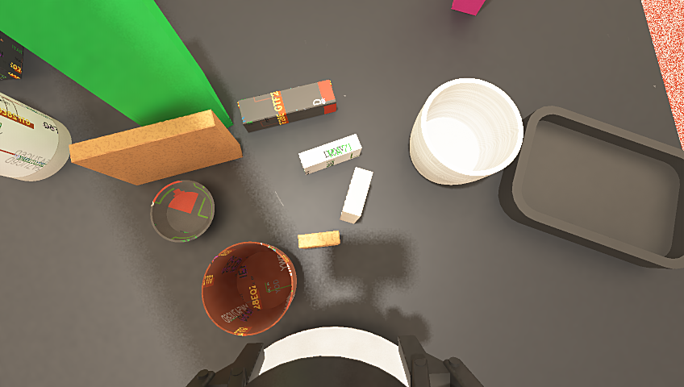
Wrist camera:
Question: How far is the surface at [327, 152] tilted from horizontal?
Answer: ~0°

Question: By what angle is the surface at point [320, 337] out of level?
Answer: ~23°

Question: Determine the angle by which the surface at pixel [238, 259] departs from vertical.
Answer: ~9°

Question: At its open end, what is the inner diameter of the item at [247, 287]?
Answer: ~2.4 in

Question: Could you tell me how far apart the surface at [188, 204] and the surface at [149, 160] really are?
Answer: ~2.2 in

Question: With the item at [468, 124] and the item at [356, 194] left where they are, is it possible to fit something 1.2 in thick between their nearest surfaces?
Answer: yes

